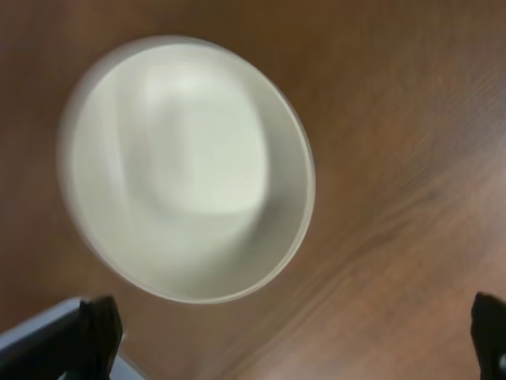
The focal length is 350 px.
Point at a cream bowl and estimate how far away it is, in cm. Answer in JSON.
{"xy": [188, 165], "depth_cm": 31.7}
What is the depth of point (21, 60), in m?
0.330
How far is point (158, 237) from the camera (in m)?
0.320
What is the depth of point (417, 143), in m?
0.282
